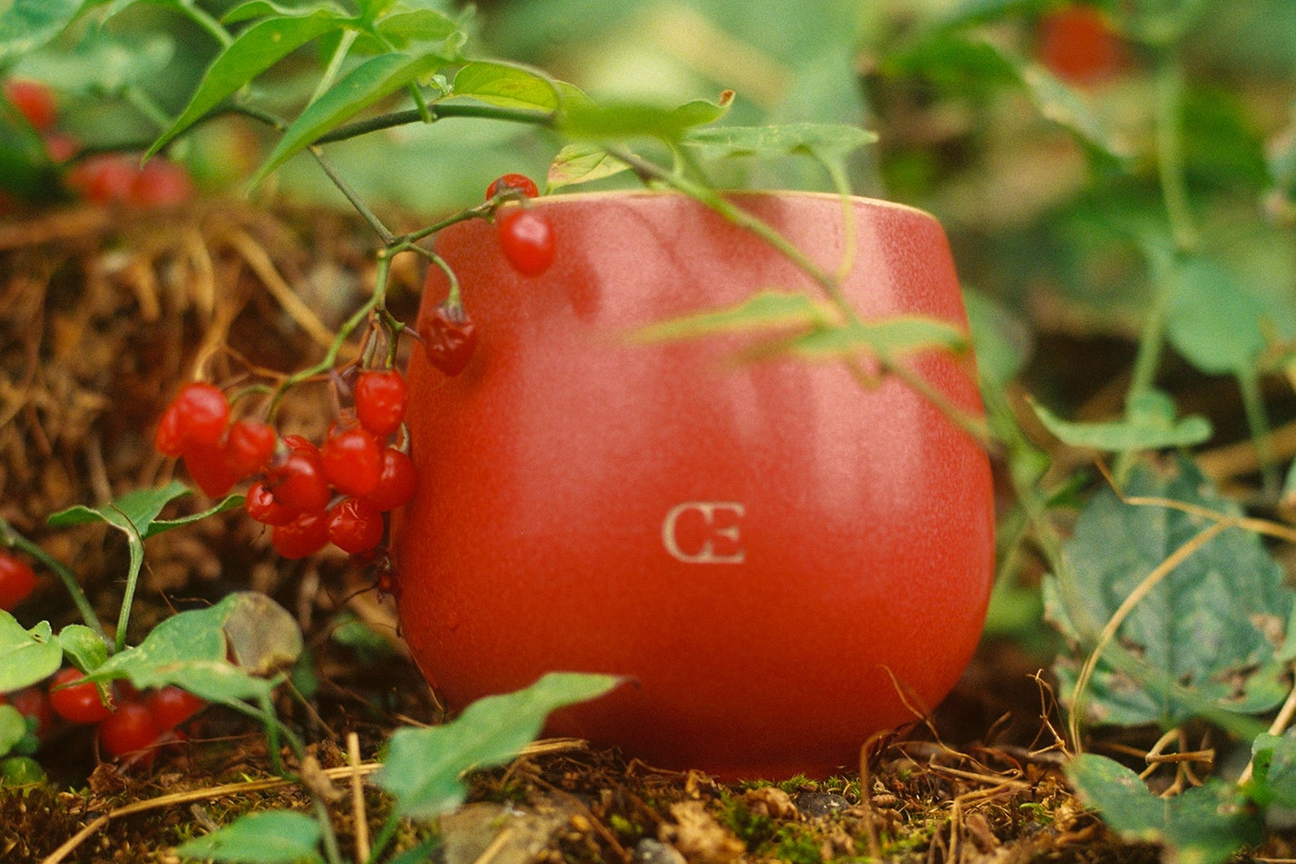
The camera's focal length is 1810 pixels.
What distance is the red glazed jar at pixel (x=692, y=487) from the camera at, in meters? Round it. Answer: 0.26 meters.
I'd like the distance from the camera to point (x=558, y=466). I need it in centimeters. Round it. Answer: 27 centimeters.
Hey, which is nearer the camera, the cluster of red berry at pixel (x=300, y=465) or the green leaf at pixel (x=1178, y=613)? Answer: The cluster of red berry.
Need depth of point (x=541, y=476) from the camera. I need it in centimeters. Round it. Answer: 27 centimeters.
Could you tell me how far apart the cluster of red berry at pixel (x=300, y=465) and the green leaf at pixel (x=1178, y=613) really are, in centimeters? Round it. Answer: 16 centimeters.
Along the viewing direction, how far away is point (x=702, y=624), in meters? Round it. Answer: 0.26 meters.
